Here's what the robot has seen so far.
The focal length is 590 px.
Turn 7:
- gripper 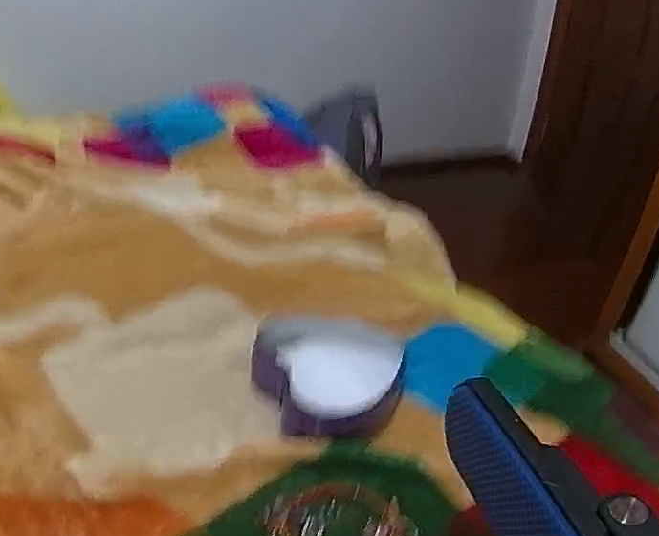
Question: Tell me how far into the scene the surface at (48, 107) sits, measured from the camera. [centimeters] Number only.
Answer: 136.5

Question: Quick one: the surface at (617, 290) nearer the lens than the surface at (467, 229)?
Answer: Yes

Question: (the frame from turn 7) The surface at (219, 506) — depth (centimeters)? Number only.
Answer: 28.8

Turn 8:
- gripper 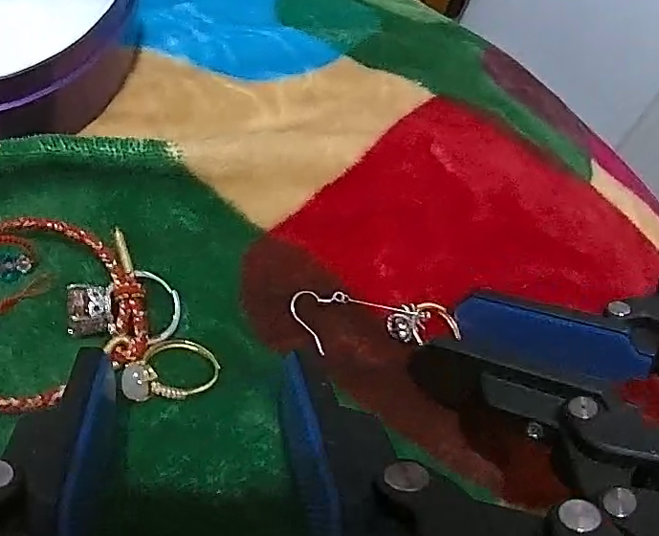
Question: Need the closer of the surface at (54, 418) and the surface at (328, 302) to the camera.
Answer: surface at (54, 418)

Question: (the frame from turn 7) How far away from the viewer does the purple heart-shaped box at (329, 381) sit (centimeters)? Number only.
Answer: 36.4

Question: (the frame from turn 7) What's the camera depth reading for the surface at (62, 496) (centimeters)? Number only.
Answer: 25.6

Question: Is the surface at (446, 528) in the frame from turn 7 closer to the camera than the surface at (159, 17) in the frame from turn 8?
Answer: No

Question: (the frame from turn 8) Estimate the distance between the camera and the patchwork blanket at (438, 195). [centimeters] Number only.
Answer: 19.6

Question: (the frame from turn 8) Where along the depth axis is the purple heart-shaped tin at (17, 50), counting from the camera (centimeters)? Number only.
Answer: 17.1

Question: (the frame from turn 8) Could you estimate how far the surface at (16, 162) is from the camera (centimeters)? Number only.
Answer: 15.4

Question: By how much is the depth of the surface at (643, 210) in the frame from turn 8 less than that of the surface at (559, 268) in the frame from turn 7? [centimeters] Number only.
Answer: 151.8

